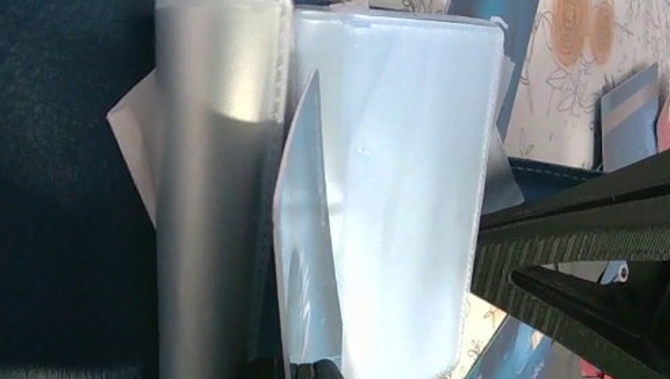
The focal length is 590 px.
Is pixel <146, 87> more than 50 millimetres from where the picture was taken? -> Yes
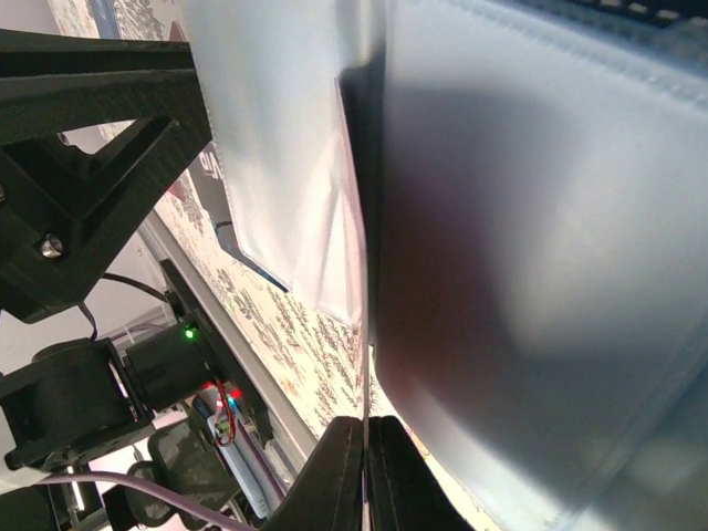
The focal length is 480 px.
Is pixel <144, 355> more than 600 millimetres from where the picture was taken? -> No
